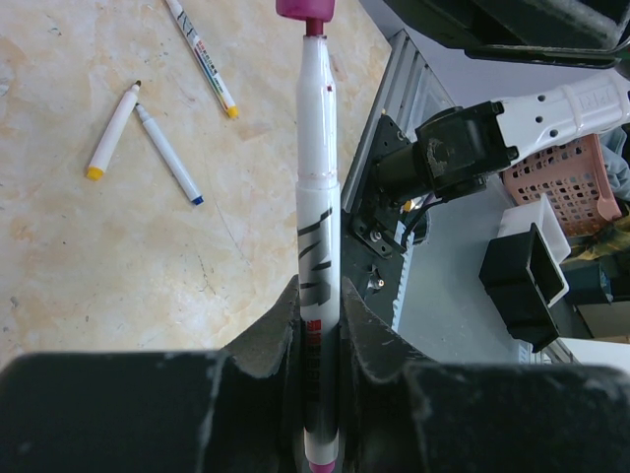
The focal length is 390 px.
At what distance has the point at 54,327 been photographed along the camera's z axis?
22.0 cm

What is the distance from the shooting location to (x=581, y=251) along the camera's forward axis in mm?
803

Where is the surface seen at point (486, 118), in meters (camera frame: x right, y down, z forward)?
(0.161, -0.114, 0.370)

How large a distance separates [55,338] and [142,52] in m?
0.217

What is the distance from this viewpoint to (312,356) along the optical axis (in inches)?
4.03

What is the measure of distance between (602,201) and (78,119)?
0.838m

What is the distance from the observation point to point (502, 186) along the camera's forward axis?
0.797 m

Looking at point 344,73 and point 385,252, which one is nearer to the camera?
point 385,252

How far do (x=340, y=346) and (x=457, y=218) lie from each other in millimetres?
556

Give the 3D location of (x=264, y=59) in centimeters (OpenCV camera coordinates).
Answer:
(-5.7, -18.1, 39.1)

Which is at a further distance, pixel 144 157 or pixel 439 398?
pixel 144 157

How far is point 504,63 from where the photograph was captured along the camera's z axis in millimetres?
633

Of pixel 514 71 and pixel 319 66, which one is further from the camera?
pixel 514 71

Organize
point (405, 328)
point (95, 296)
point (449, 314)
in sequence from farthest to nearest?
point (449, 314), point (405, 328), point (95, 296)

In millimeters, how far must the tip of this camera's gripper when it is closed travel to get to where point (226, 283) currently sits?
175

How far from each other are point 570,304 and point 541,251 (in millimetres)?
3827

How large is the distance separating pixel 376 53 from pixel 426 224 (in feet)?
0.852

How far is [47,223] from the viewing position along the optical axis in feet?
0.751

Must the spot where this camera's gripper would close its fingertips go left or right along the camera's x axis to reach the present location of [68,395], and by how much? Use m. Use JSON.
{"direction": "left", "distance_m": 0.022}

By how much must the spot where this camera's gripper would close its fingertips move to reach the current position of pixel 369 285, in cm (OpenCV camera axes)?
(5.3, 3.3, 27.0)

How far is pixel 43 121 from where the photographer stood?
0.239 m

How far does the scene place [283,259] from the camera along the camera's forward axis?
35.2cm

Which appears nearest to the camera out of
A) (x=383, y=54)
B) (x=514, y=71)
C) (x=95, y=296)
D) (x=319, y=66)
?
(x=319, y=66)

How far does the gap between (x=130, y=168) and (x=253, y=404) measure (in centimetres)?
26.6

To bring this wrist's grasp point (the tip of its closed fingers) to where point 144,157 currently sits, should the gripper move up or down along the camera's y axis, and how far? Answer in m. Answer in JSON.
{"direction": "up", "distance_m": 0.078}

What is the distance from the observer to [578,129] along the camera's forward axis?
0.361 m

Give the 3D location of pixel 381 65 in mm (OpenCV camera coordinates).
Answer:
(90, -252, 562)
